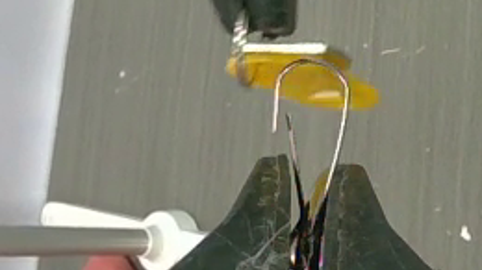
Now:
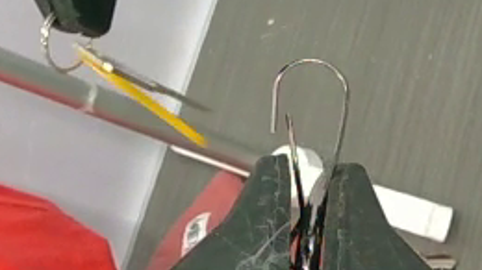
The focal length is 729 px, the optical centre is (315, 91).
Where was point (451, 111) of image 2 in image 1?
[311, 153]
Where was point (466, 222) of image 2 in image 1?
out of view
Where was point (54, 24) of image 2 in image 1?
moved
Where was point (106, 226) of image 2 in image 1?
out of view
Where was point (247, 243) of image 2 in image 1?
on the gripper
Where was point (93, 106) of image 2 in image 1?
out of view
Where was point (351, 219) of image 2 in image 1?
on the gripper
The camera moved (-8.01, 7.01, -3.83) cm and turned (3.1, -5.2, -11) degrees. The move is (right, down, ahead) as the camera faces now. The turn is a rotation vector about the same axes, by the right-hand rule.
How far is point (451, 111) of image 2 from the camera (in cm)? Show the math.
Same point in image 1: (311, 153)
Lens distortion: small
Corrected for the turn = (311, 153) rotated by (-3.1, 5.2, 11) degrees = (361, 197)
Parallax in x = 361 - 451 = -90 px
Pixels from centre = 361 - 315 = 46 px
Depth = (focal length * move right - pixels from centre * move ahead) / parallax = (729 * (-8.01) - 46 * (-3.83)) / (-90) = (-5839.29 - (-176.18)) / (-90) = -5663.11 / (-90) = 62.9 cm
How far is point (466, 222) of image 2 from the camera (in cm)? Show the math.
Same point in image 1: out of view, so can't triangulate
Estimated depth ~ 59.4 cm
